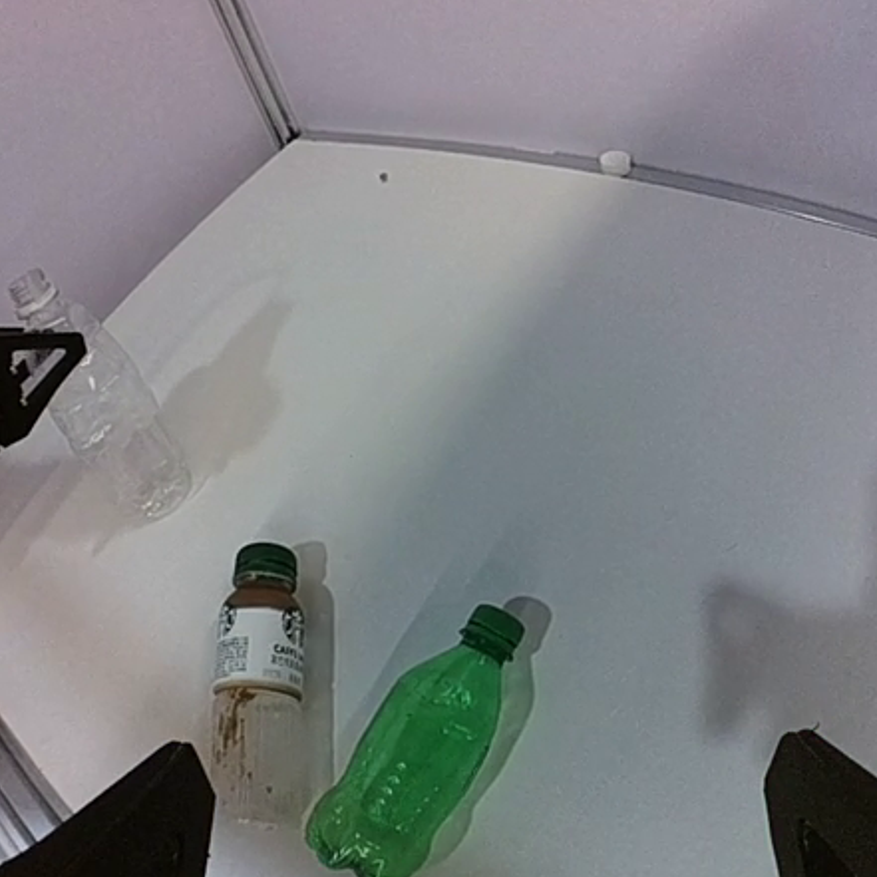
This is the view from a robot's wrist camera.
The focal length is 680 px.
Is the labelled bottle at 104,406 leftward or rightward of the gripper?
Should be left.
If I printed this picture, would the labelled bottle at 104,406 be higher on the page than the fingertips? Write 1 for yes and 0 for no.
1.
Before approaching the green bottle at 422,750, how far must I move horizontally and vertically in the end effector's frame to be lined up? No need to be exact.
Aligning the claw with the green bottle at 422,750 in the gripper's own frame takes 3 centimeters to the left and 18 centimeters down.
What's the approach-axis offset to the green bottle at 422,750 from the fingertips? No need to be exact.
15 centimeters along the approach axis.
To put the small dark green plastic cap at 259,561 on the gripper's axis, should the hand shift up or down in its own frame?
In the gripper's frame, the vertical direction toward the small dark green plastic cap at 259,561 is down.
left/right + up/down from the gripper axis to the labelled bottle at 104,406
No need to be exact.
In the gripper's frame, pointing the fingers straight at the labelled bottle at 104,406 calls for a shift of 26 centimeters to the left and 7 centimeters down.
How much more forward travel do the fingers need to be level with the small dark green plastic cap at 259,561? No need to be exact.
Still 27 centimeters.
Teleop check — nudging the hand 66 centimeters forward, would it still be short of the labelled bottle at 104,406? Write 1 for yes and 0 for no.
0
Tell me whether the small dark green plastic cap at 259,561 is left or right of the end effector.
Left for the small dark green plastic cap at 259,561.
